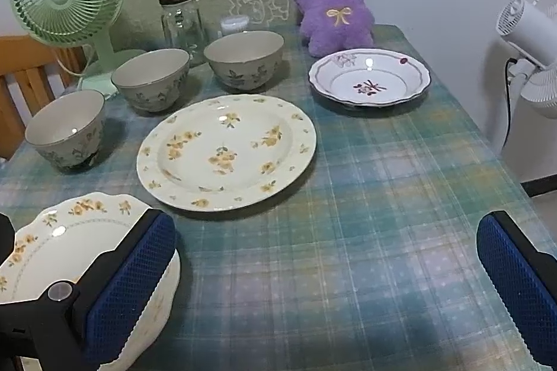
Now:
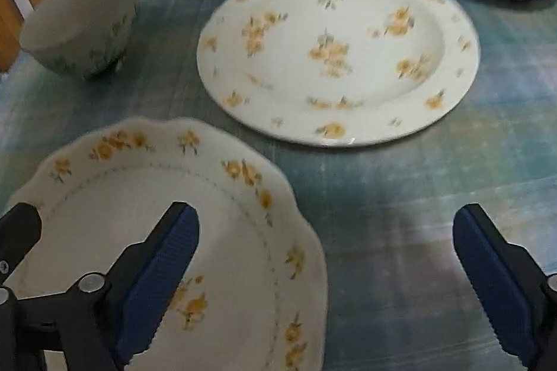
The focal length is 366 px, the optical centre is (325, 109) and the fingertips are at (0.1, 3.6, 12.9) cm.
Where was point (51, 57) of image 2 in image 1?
[47, 151]
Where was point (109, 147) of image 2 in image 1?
[81, 207]
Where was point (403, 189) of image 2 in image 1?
[249, 241]
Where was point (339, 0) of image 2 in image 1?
[235, 121]
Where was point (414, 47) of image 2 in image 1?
[276, 153]
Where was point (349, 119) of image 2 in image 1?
[212, 197]
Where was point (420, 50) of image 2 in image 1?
[278, 155]
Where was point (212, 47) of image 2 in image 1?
[146, 153]
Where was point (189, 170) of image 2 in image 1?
[124, 224]
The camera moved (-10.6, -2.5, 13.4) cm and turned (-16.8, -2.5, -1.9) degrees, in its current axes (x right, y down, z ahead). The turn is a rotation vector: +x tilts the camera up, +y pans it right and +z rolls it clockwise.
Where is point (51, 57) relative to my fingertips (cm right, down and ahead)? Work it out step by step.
Match in image 1: (47, 151)
Lens distortion: too large to triangulate
Depth ≈ 22.6 cm
Right of the camera ≈ -21.4 cm
Down from the camera ≈ -4.1 cm
From the fingertips = (right, down, depth) - fingertips = (-21.4, -4.1, 22.6) - (0.1, 3.6, 12.9) = (-21.5, -7.7, 9.7) cm
Between the fingers? no
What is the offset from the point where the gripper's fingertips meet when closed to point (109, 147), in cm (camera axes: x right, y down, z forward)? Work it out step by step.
Match in image 1: (81, 207)
Lens distortion: too large to triangulate
Depth ≈ 20.6 cm
Right of the camera ≈ -13.9 cm
Down from the camera ≈ 2.4 cm
From the fingertips = (right, down, depth) - fingertips = (-13.9, 2.4, 20.6) - (0.1, 3.6, 12.9) = (-14.0, -1.2, 7.7) cm
Between the fingers? no
